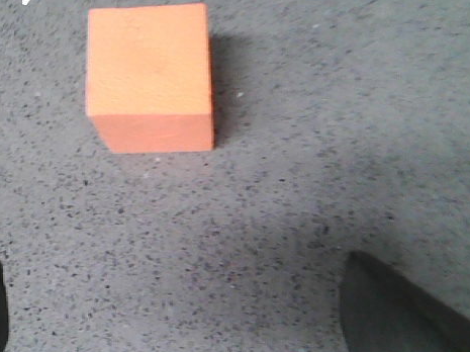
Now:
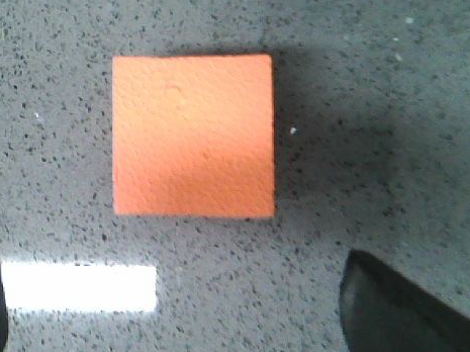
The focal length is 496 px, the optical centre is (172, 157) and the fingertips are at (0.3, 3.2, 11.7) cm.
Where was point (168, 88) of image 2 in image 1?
[129, 28]
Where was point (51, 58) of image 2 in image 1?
[48, 49]
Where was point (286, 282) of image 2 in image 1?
[240, 214]
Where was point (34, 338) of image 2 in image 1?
[22, 269]
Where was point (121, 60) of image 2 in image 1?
[95, 11]
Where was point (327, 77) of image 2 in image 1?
[265, 54]
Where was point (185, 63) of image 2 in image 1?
[142, 10]
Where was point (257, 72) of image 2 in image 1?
[193, 14]
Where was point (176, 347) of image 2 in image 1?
[145, 273]
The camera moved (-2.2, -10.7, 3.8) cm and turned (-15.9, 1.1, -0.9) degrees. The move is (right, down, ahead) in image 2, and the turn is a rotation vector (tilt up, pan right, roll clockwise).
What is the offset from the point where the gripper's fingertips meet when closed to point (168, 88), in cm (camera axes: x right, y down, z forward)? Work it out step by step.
In image 1: (129, 28)
Lens distortion: small
Without the rotation = (129, 28) rotated by (15.9, -1.1, 0.9) degrees = (117, -136)
Disparity in y = -136 − 88 = -224 px
Pixels from centre = -136 − 157 = -293 px
Depth = (focal length × move down − pixels from centre × move ahead) ÷ disparity = (496 × (-10.7) − (-293) × 3.8) ÷ (-224) = (-5307.2 − (-1113.4)) ÷ (-224) = -4193.8 ÷ (-224) = 18.7 cm
Right of the camera = (x − centre x) × depth ÷ focal length = (168 − 172) × 18.7 ÷ 496 = -0.2 cm
Down from the camera = (y − centre y) × depth ÷ focal length = (88 − 157) × 18.7 ÷ 496 = -2.6 cm
From the fingertips = (right, down, depth) − fingertips = (-0.2, -2.6, 18.7) − (0.3, 3.2, 11.7) = (-0.5, -5.8, 7.0) cm
Would the fingertips close on that exact spot? no
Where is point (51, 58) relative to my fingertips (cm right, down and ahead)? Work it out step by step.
In image 1: (48, 49)
Lens distortion: small
Without the rotation = (48, 49) rotated by (15.9, -1.1, 0.9) degrees = (27, -112)
Disparity in y = -112 − 58 = -170 px
Pixels from centre = -112 − 157 = -269 px
Depth = (focal length × move down − pixels from centre × move ahead) ÷ disparity = (496 × (-10.7) − (-269) × 3.8) ÷ (-170) = (-5307.2 − (-1022.2)) ÷ (-170) = -4285 ÷ (-170) = 25.2 cm
Right of the camera = (x − centre x) × depth ÷ focal length = (51 − 172) × 25.2 ÷ 496 = -6.1 cm
Down from the camera = (y − centre y) × depth ÷ focal length = (58 − 157) × 25.2 ÷ 496 = -5.0 cm
From the fingertips = (right, down, depth) − fingertips = (-6.1, -5.0, 25.2) − (0.3, 3.2, 11.7) = (-6.4, -8.2, 13.5) cm
Would the fingertips close on that exact spot? no
